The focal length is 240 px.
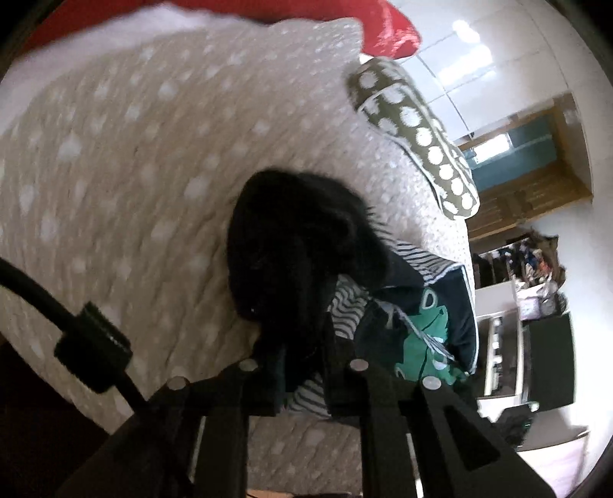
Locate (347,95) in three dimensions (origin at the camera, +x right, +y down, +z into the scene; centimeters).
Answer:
(7.7, -29.4, 35.0)

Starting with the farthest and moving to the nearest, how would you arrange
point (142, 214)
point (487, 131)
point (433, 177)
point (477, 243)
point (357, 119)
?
point (477, 243) > point (487, 131) > point (433, 177) > point (357, 119) > point (142, 214)

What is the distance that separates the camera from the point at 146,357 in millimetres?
94

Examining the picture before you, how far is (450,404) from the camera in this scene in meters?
0.054

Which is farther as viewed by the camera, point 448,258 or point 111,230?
point 448,258

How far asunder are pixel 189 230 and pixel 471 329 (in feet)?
1.105

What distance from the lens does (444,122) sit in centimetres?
156.5

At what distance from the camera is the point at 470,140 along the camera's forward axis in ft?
6.352

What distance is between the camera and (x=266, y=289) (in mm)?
112

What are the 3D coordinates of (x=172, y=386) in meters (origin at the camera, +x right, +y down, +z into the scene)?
(-0.046, 0.045, 0.064)

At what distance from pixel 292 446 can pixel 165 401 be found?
0.124 meters

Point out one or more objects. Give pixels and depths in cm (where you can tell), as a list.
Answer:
- wooden door (528, 199)
- red cushion (387, 30)
- olive polka-dot pillow (414, 130): 33.6 cm

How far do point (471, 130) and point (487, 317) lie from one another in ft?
5.274

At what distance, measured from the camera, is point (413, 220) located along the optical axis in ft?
1.134

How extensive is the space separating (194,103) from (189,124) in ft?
0.088

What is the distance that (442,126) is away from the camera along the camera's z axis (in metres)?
0.423

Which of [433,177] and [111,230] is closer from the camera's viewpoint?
[111,230]

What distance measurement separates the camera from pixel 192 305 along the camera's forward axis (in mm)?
117
